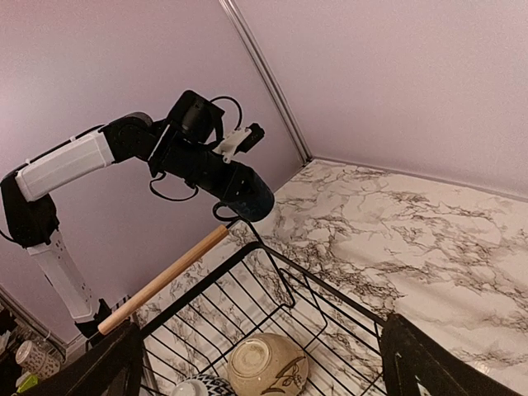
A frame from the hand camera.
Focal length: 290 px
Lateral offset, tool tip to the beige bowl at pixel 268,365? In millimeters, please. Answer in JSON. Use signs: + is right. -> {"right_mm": 13}
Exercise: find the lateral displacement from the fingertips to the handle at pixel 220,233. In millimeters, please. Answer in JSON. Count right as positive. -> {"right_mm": -52}
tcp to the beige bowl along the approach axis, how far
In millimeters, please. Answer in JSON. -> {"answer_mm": 126}
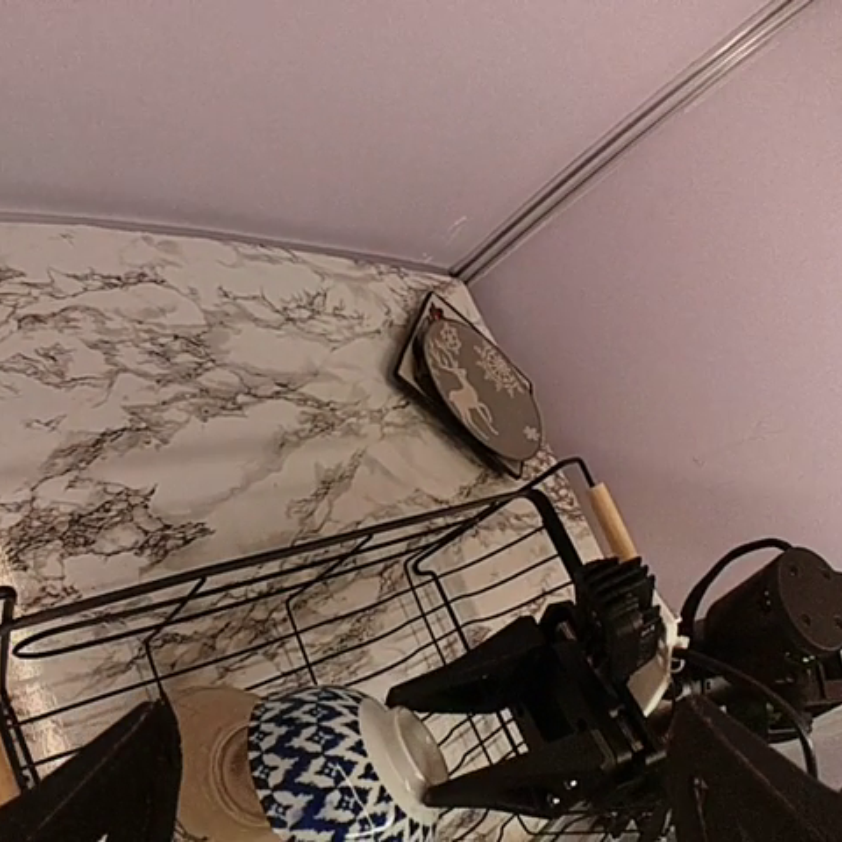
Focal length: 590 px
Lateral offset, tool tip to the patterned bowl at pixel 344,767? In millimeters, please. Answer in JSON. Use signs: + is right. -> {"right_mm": -31}
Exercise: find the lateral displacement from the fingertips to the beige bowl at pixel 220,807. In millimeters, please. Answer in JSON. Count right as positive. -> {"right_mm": -106}
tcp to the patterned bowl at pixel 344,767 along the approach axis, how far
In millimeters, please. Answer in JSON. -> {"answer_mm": 76}
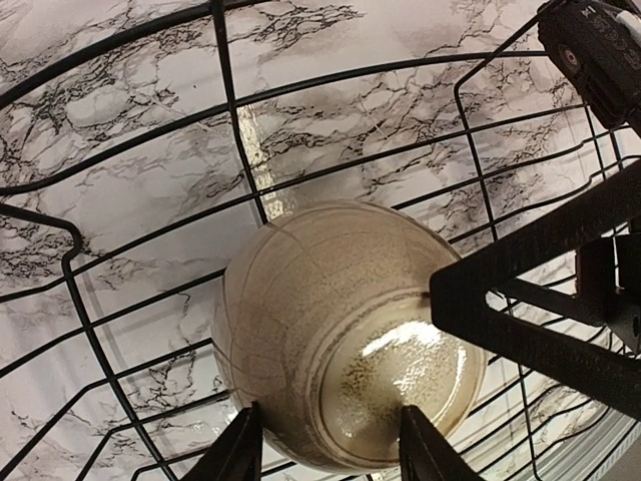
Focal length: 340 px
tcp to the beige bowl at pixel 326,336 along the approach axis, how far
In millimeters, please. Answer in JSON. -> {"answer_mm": 12}
